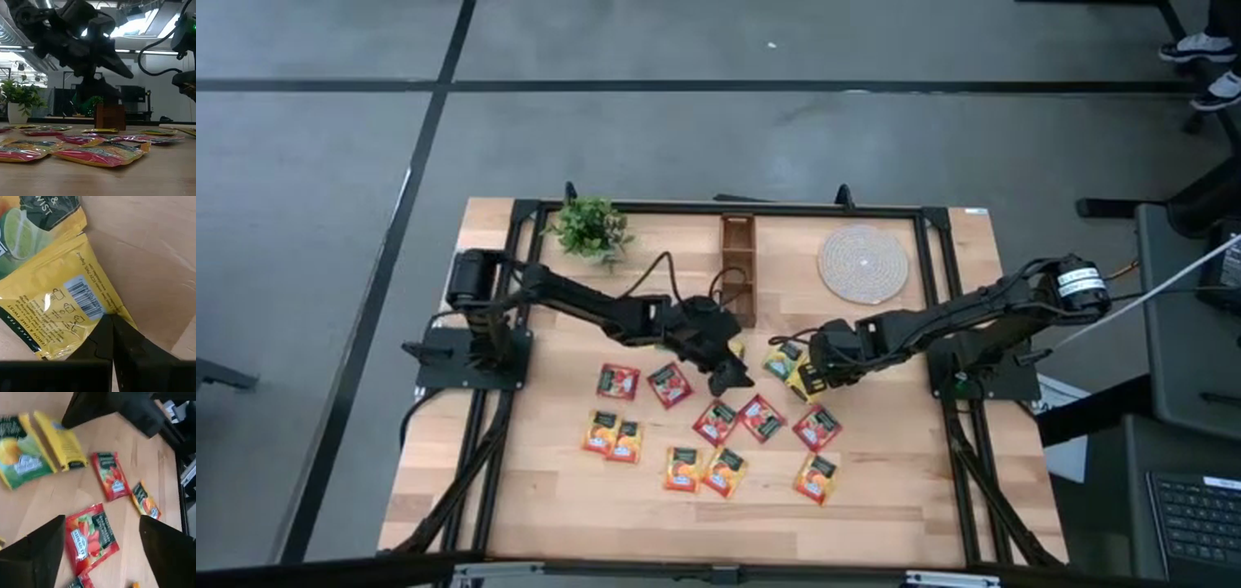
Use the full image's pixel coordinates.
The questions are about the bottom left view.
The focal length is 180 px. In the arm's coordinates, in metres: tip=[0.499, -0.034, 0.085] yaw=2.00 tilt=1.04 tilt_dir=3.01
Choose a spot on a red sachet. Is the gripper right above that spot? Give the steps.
Red sachet: at (89, 534)
Where the gripper would land: (33, 542)
Error right in the image ~ 0.066 m
Error up in the image ~ 0.016 m
Image right, in the arm's axes = (cos(yaw), sin(yaw)) = (cos(2.00), sin(2.00)) = (-0.416, 0.909)
Image up, in the arm's axes = (-sin(yaw), cos(yaw)) = (-0.909, -0.416)
Move = error right * image right + error up * image up = 0.066 * (-0.416, 0.909) + 0.016 * (-0.909, -0.416) = (-0.042, 0.053) m
Target = tip + move = (0.499, -0.034) + (-0.042, 0.053) = (0.457, 0.019) m
Length of the move = sqrt((-0.042)**2 + 0.053**2) = 0.068 m
Lined up (within 0.02 m)? 0.068 >= 0.02, so no
